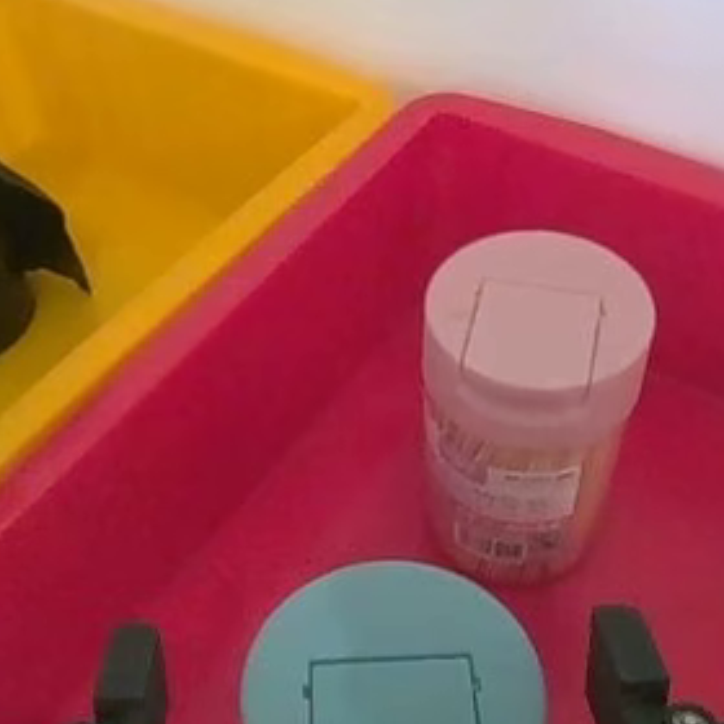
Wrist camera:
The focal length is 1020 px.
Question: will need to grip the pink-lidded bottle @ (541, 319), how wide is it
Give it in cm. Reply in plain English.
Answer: The true width of the pink-lidded bottle @ (541, 319) is 4.5 centimetres.

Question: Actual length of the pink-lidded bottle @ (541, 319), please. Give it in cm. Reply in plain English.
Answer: The overall length of the pink-lidded bottle @ (541, 319) works out to 8.9 centimetres.

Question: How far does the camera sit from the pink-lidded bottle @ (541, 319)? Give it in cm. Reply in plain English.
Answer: The distance from the camera to the pink-lidded bottle @ (541, 319) is 21.6 centimetres.

